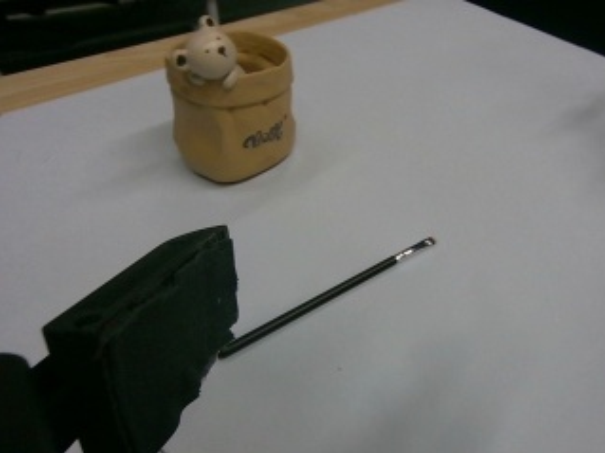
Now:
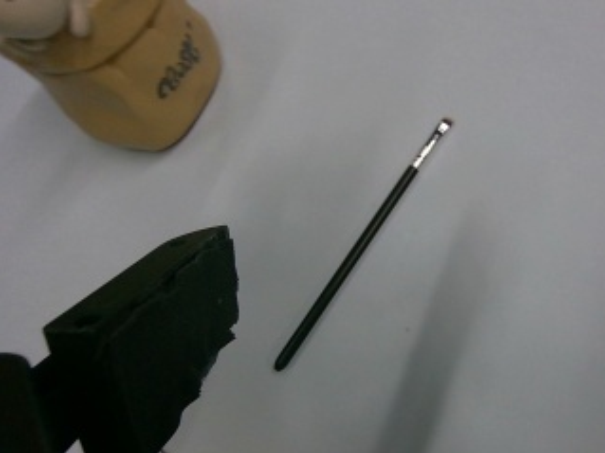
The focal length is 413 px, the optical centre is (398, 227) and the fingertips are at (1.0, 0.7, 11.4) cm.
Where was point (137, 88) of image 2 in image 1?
[234, 132]
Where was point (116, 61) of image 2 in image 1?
[233, 111]
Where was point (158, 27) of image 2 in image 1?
[268, 107]
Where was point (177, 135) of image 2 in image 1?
[236, 178]
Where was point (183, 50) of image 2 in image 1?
[273, 127]
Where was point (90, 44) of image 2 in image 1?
[226, 94]
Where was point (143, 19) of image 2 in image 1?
[262, 98]
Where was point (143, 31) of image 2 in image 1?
[258, 104]
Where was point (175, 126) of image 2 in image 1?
[239, 171]
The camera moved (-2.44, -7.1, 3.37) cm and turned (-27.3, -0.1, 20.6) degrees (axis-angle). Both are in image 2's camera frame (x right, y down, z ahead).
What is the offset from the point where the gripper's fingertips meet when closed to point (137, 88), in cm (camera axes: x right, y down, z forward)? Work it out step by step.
Same point in image 1: (234, 132)
Lens distortion: small
With the camera's turn undone = (234, 132) rotated by (27.3, 0.1, -20.6) degrees = (130, -27)
Shift in y = -27 - 88 = -115 px
Pixels from centre = -27 - 227 = -254 px
Depth = (focal length · move down - pixels from centre · move ahead) / shift = (413 · (-7.1) - (-254) · 3.37) / (-115) = (-2932.3 - (-855.98)) / (-115) = -2076.32 / (-115) = 18.1 cm
Right of the camera ≈ -11.6 cm
Down from the camera ≈ -6.2 cm
Offset = (right, down, depth) - fingertips = (-11.6, -6.2, 18.1) - (1.0, 0.7, 11.4) = (-12.6, -6.9, 6.7) cm
Between the fingers? no
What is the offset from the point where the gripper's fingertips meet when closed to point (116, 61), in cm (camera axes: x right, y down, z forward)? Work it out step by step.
Same point in image 1: (233, 111)
Lens distortion: small
With the camera's turn undone = (233, 111) rotated by (27.3, 0.1, -20.6) degrees = (113, -56)
Shift in y = -56 - 61 = -117 px
Pixels from centre = -56 - 227 = -283 px
Depth = (focal length · move down - pixels from centre · move ahead) / shift = (413 · (-7.1) - (-283) · 3.37) / (-117) = (-2932.3 - (-953.71)) / (-117) = -1978.59 / (-117) = 16.9 cm
Right of the camera ≈ -11.7 cm
Down from the camera ≈ -6.9 cm
Offset = (right, down, depth) - fingertips = (-11.7, -6.9, 16.9) - (1.0, 0.7, 11.4) = (-12.7, -7.6, 5.5) cm
Between the fingers? no
